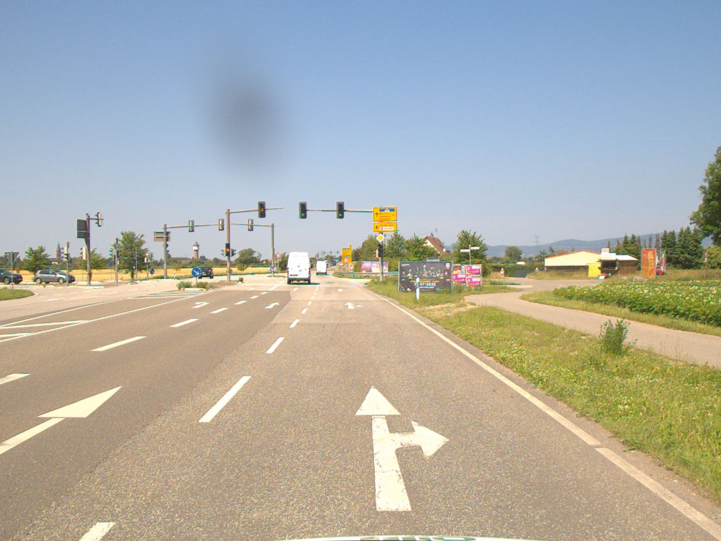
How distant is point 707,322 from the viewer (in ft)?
71.1

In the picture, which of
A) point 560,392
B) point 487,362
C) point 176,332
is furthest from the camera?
point 176,332

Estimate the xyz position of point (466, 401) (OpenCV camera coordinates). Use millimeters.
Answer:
(1229, 1445, 8408)

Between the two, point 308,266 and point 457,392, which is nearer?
point 457,392

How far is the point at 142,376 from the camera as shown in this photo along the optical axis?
405 inches

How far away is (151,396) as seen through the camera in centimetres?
878

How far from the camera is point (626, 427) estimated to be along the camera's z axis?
6713 mm

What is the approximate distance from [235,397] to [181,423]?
60.4 inches

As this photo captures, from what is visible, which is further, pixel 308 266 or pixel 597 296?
pixel 308 266

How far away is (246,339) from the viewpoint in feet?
51.5

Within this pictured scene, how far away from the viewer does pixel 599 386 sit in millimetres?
8158

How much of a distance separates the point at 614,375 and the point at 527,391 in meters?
1.57

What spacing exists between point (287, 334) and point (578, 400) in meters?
10.0

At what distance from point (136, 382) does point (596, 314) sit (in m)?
18.6

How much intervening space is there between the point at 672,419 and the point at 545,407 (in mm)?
1861

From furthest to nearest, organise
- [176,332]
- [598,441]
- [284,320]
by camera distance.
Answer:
[284,320]
[176,332]
[598,441]

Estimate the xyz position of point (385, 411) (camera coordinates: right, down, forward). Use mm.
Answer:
(270, 1448, 7836)

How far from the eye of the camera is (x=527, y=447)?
20.5ft

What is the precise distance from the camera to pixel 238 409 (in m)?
7.98

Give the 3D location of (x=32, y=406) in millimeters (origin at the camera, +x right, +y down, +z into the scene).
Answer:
(-3673, 1451, 8249)

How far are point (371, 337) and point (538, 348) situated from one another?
435 centimetres

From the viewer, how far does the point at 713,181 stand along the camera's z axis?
5689 centimetres

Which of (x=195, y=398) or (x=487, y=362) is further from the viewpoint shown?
(x=487, y=362)
